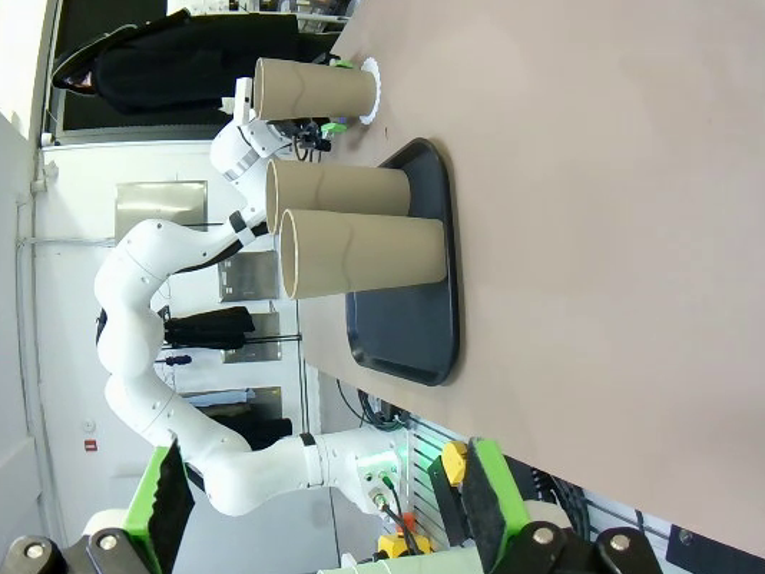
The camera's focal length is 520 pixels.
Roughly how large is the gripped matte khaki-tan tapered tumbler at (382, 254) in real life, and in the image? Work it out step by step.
Actual span ≈ 16.8 cm
Edges: (280, 254), (444, 254)
Span in pixels = 444 − 280 = 164 px
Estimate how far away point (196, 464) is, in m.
0.923
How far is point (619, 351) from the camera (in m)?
0.289
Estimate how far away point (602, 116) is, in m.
0.282
